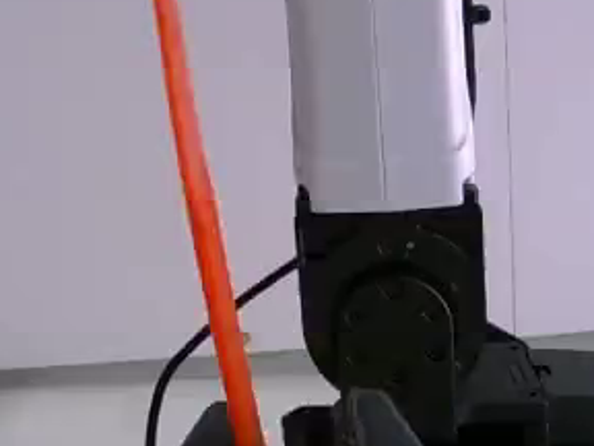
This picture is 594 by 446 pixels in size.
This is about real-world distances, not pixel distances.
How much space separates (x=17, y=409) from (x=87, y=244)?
0.210 metres

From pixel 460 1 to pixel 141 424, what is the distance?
0.750 meters

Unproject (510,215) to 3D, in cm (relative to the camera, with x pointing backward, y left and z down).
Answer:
(-85.9, -22.5, -0.9)

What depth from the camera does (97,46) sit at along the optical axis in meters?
0.804

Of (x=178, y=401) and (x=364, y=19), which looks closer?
(x=364, y=19)

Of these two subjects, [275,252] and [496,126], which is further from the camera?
[275,252]

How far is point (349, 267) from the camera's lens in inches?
9.81

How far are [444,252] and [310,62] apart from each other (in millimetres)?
70

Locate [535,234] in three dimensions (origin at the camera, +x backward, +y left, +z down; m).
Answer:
(-0.868, -0.254, 0.011)

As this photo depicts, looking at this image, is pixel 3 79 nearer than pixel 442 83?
No

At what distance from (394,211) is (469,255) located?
26mm

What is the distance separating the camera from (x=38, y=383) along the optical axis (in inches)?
38.56

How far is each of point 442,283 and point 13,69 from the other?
2.239 ft

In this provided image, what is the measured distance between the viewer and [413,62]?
0.235m

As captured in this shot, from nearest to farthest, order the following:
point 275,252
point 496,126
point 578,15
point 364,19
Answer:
1. point 364,19
2. point 578,15
3. point 496,126
4. point 275,252

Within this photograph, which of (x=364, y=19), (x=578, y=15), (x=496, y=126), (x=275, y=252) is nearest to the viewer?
(x=364, y=19)

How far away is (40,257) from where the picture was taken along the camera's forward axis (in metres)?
0.908

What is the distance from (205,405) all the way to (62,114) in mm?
352

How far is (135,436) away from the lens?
0.881 m

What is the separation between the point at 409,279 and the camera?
9.58 inches

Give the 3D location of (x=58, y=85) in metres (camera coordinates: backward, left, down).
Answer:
(-0.822, 0.245, -0.141)

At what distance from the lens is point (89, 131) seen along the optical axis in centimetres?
84.3

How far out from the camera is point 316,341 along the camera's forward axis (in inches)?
10.05
